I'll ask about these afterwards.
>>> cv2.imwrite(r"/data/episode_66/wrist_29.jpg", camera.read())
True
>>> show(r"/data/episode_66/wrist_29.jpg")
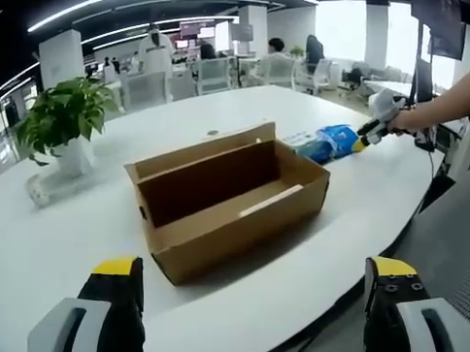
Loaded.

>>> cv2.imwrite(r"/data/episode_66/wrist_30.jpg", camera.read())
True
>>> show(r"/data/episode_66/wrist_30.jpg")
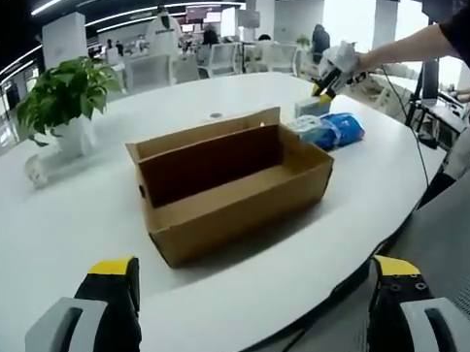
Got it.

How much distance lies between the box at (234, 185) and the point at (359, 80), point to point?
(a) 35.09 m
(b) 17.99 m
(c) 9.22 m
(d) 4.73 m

d

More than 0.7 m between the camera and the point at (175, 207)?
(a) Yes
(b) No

b

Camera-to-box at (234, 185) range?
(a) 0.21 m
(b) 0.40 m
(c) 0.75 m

b

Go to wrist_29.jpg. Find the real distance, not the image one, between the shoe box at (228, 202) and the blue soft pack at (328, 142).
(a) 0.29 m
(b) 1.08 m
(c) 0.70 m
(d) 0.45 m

a

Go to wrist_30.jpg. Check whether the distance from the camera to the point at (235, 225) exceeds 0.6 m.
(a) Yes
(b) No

b

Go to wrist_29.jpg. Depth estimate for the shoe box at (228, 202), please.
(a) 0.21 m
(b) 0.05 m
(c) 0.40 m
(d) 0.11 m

c

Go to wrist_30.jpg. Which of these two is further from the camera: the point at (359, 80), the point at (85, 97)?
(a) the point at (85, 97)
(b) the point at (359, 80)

b

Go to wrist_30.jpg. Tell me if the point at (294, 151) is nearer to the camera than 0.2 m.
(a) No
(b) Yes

a

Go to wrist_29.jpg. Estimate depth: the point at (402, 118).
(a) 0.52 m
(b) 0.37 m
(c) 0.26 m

b

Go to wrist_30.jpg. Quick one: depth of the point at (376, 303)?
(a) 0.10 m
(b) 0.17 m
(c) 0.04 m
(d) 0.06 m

d

